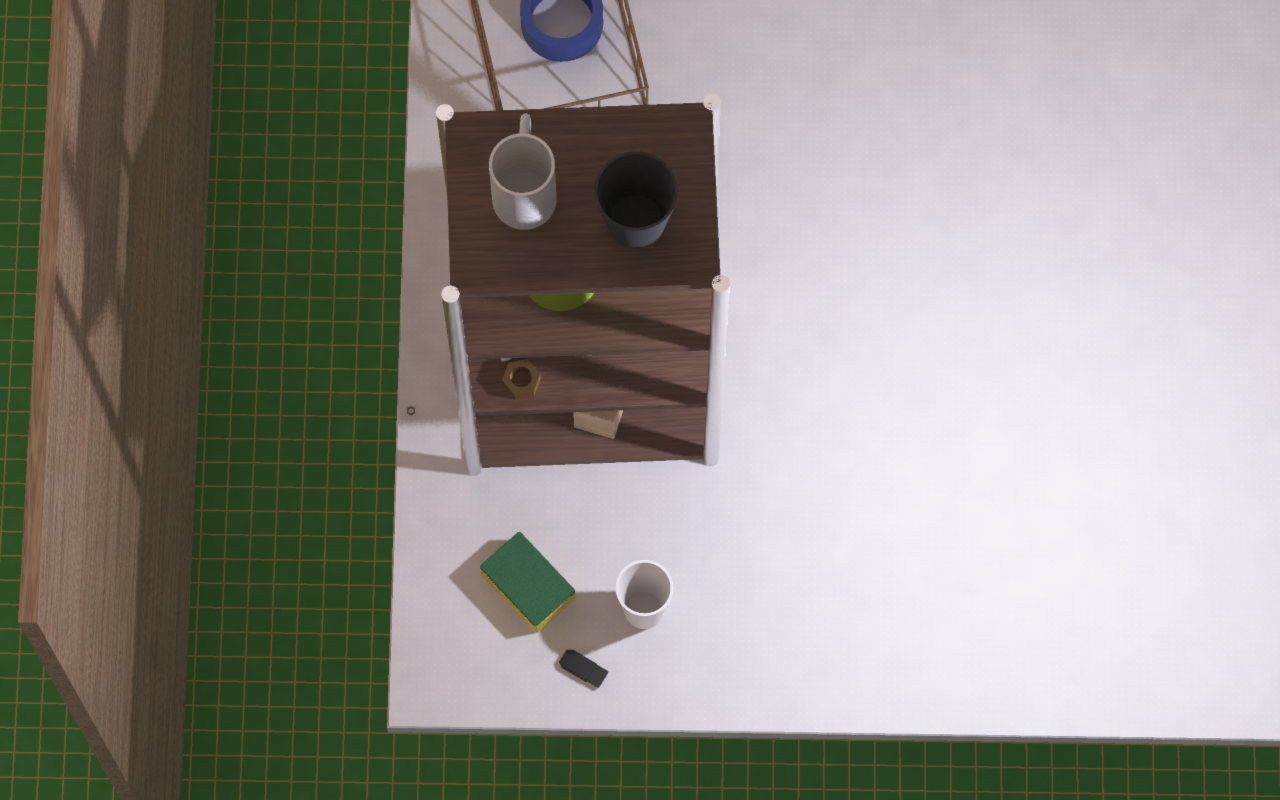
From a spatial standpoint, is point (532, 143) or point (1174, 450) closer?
point (532, 143)

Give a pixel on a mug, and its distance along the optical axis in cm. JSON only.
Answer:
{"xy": [523, 179], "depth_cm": 468.5}

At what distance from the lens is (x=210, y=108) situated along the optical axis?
6416mm

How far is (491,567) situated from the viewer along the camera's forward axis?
17.198 feet

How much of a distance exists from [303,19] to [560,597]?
4.983 feet

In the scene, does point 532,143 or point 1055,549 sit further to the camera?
point 1055,549

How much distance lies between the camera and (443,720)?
17.162ft

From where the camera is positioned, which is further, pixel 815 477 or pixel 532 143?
pixel 815 477

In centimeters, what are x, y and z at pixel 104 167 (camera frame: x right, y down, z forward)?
(-62.4, -27.1, 520.6)

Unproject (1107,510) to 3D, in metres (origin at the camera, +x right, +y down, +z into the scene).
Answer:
(0.555, 0.131, 5.302)

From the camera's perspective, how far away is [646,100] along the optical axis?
539.8 centimetres

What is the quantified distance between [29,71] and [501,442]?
1.446 m

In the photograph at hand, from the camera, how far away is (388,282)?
250.45 inches

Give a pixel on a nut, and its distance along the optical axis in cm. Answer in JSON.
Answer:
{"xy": [521, 368], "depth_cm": 508.7}

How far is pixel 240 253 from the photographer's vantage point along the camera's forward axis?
20.910 feet

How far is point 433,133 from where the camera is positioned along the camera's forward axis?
17.826 feet

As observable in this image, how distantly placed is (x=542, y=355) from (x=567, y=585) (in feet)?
1.459

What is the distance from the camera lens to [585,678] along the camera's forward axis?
206.07 inches

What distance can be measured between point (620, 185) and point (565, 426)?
0.717 metres
